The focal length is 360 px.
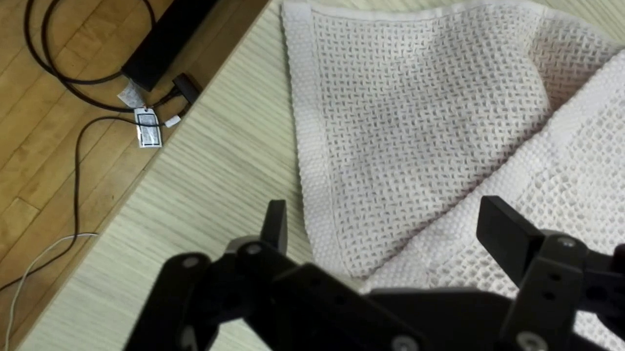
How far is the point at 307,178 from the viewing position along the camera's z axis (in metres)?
0.210

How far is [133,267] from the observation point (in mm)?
189

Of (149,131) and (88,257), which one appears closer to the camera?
(88,257)

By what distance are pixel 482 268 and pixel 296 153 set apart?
122 mm

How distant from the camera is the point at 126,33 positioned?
2.706 ft

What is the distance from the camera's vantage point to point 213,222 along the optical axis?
0.651 feet

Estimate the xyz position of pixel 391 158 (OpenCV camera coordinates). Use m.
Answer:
(0.045, -0.008, 0.210)

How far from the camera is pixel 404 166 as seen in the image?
0.207 metres

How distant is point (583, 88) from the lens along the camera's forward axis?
0.201 m

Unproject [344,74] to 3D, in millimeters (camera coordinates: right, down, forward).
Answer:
(17, -58, 212)

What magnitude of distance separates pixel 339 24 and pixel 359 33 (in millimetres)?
13

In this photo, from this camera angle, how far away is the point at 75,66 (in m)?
0.803

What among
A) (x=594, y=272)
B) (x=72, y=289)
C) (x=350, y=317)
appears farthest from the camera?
(x=72, y=289)

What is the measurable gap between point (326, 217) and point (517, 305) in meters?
0.137

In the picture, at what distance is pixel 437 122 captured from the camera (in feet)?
0.689

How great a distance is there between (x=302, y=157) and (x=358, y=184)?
0.037 metres

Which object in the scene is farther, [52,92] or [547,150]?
[52,92]

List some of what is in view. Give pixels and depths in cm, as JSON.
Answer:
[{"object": "table", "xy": [205, 160], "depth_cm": 19.6}, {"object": "pale cloth", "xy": [420, 131], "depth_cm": 21.1}]
